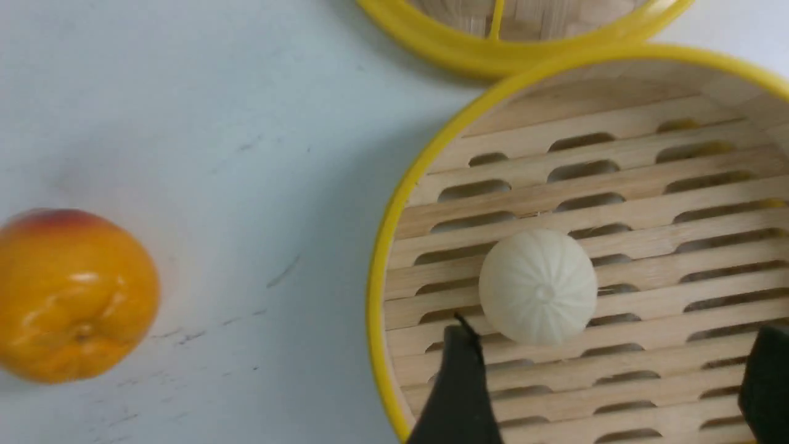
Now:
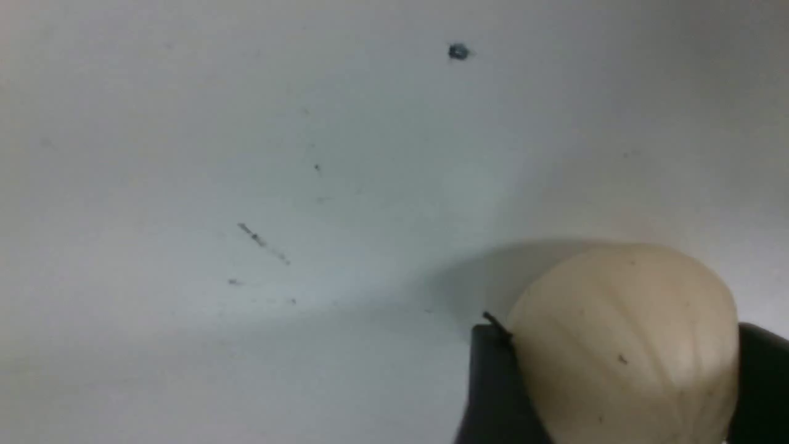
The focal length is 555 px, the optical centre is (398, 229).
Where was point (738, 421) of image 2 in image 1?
on the gripper
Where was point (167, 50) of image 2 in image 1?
out of view
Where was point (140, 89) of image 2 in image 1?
out of view
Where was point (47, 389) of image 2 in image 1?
out of view
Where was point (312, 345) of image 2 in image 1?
out of view
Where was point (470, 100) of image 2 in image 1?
out of view
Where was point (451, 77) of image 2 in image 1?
out of view
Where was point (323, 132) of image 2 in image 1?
out of view
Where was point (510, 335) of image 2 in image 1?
on the gripper
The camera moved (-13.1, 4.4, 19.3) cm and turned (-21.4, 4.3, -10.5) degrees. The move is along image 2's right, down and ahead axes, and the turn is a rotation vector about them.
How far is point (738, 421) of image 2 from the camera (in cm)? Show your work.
Match in image 1: it moves with the camera, so can't triangulate
Depth by eye ≈ 10.5 cm
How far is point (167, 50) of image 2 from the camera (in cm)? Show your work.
Match in image 1: out of view, so can't triangulate
Depth by eye ≈ 11.8 cm
